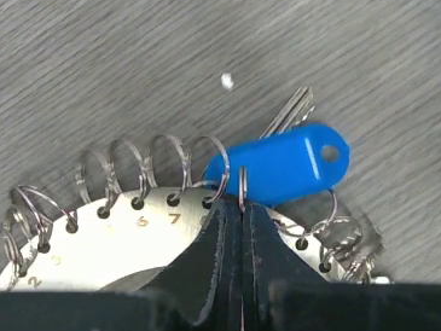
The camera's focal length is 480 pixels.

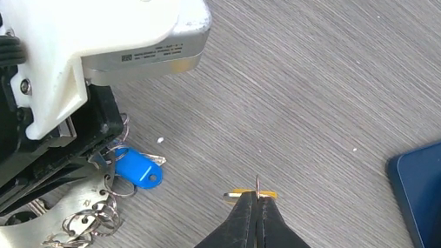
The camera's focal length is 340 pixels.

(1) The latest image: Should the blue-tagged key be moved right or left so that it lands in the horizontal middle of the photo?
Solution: Right
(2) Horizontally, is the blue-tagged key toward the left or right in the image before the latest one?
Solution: Right
